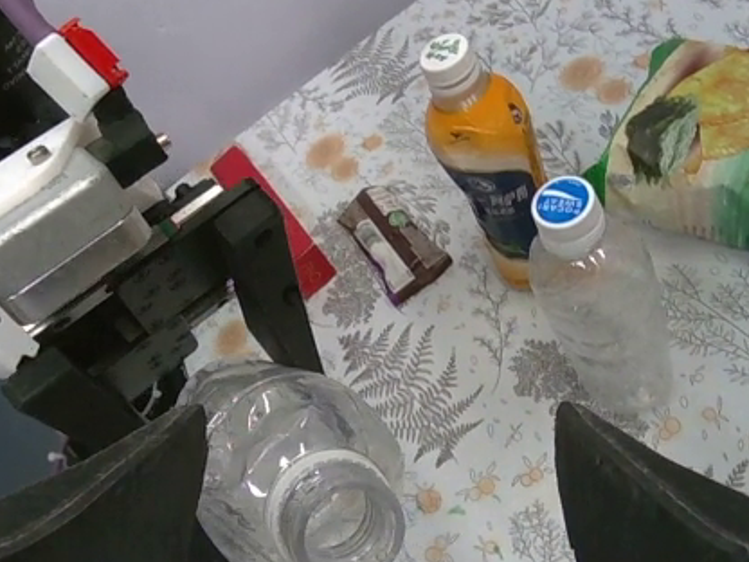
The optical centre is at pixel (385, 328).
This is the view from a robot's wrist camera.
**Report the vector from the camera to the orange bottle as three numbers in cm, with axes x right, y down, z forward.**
[5.4, -11.6, 40.8]

